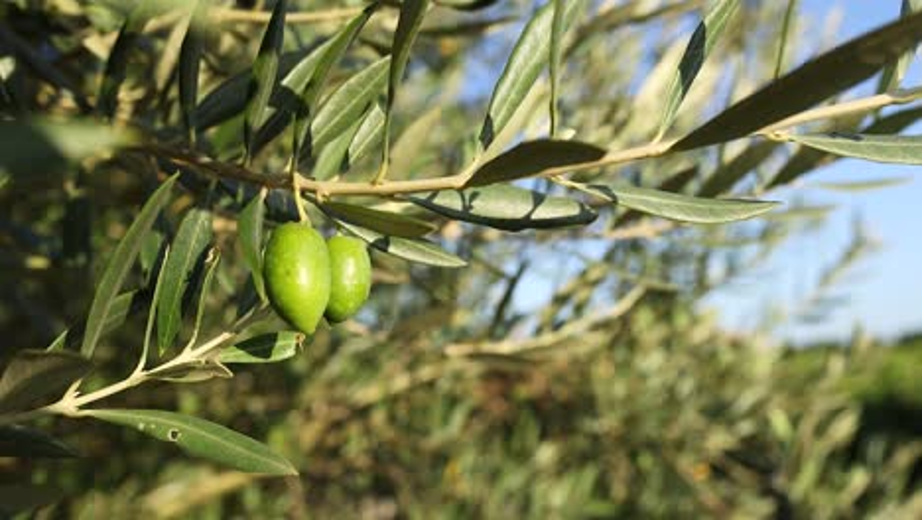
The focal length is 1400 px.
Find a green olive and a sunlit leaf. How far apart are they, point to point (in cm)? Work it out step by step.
Green olive: pixel (298, 274), depth: about 29.7 cm
Sunlit leaf: pixel (199, 440), depth: about 32.6 cm
Difference in the image plane: about 4.7 cm
Depth difference = 32.6 - 29.7 = 2.9 cm
Distance = sqrt(difference in the image plane^2 + depth difference^2) = sqrt(4.7^2 + 2.9^2) = 5.5 cm
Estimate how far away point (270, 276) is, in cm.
30.0
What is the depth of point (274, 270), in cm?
30.0
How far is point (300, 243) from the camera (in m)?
0.298
